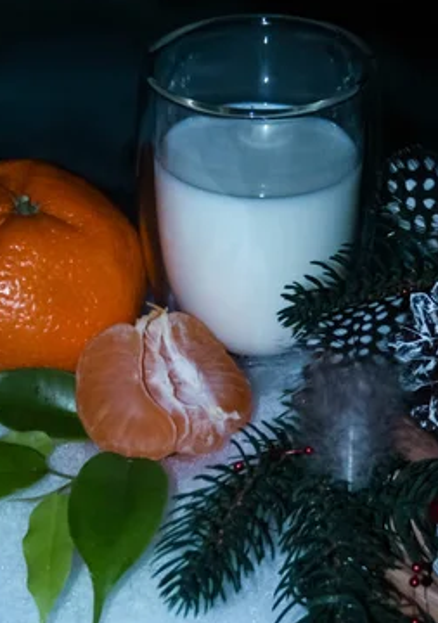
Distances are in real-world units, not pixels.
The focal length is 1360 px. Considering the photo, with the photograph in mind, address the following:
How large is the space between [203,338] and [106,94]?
58 cm

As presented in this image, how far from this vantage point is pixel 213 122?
2.14 feet

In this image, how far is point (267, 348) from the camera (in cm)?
68

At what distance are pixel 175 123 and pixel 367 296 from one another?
137mm

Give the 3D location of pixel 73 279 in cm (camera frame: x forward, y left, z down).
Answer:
(63, 7, -1)

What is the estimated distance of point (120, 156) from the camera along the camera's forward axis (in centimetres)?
112

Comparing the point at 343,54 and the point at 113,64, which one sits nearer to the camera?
the point at 343,54

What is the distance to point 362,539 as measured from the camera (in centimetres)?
51

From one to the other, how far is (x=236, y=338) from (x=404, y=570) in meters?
0.19

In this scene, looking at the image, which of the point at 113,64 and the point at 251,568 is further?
the point at 113,64

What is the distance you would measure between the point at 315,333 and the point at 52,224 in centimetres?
14

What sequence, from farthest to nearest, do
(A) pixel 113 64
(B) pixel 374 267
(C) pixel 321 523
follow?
1. (A) pixel 113 64
2. (B) pixel 374 267
3. (C) pixel 321 523

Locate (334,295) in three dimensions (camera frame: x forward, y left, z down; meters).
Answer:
(0.59, -0.05, -0.01)

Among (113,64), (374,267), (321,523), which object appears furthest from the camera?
(113,64)

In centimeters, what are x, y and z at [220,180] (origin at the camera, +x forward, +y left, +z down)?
(64, 0, -6)

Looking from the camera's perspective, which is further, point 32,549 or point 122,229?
point 122,229

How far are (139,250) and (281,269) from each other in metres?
0.08

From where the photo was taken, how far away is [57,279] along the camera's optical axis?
24.7 inches

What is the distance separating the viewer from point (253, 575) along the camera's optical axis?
56 cm

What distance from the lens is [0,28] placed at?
1156 millimetres

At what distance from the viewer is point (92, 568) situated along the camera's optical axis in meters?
0.52

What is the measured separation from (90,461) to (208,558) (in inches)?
3.5

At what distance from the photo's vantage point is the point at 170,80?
69 cm
